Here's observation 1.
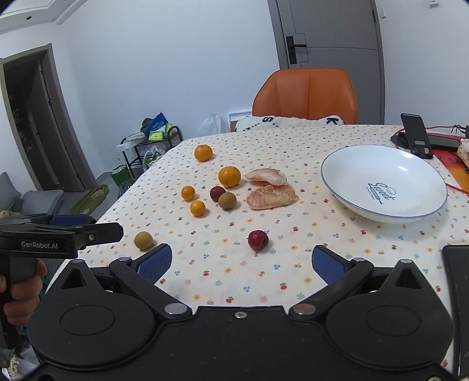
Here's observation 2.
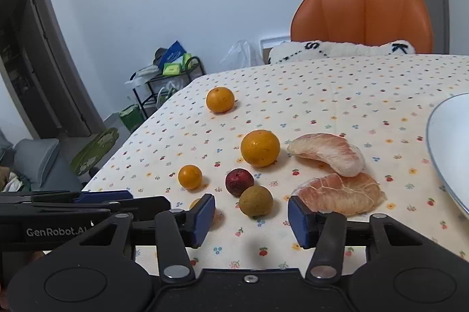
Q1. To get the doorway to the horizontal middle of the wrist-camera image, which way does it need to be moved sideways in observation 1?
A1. Left.

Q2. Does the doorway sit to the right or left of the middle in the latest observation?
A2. Left.

